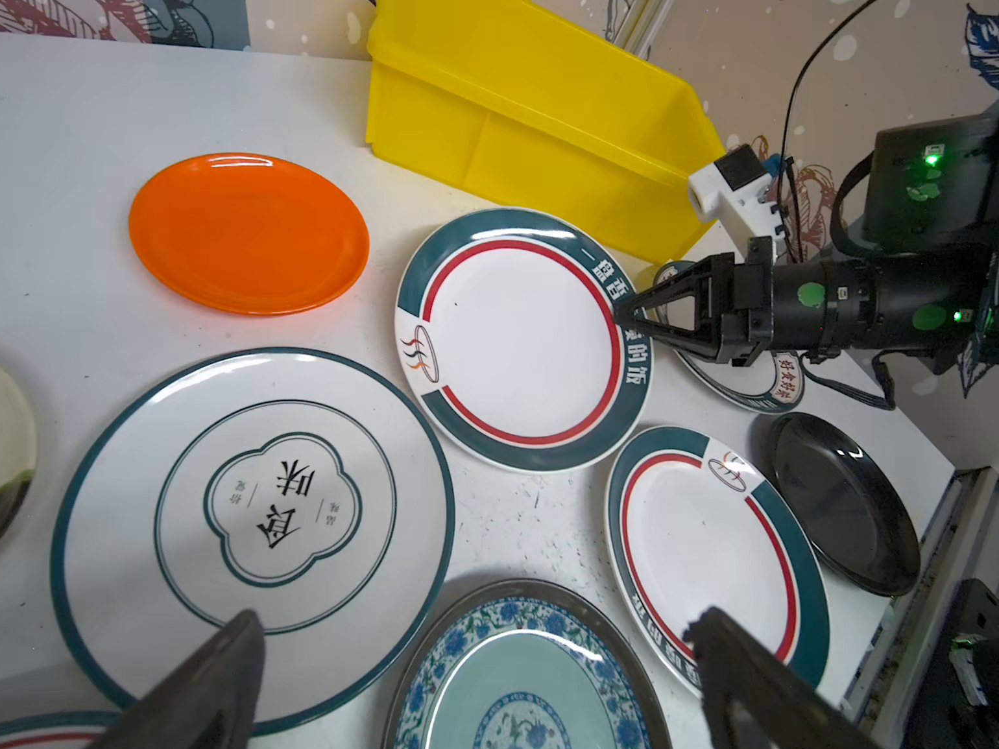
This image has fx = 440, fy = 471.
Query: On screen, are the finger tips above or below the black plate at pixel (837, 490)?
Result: In the photo, the finger tips are below the black plate at pixel (837, 490).
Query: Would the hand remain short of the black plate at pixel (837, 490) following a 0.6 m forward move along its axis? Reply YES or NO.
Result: NO
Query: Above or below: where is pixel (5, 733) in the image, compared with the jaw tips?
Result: Pixel (5, 733) appears below the jaw tips in the image.
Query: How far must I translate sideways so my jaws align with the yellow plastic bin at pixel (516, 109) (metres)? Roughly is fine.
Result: Approximately 0.03 m to the right.
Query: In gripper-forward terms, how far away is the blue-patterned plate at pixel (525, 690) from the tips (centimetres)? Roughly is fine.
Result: Approximately 7 cm.
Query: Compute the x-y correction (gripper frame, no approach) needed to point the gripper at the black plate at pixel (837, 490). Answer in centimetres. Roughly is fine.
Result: To line the gripper up with the black plate at pixel (837, 490) in its own frame, it should move 33 cm to the right and 18 cm down.
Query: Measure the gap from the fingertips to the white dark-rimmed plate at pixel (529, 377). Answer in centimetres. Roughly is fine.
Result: Around 26 cm, I'd say.
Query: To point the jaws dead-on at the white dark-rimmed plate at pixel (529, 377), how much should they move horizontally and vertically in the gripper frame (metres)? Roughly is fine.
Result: Move the gripper 0.04 m to the right and 0.06 m down.
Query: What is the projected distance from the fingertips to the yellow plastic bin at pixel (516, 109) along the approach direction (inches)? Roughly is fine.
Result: About 14 in, forward only.
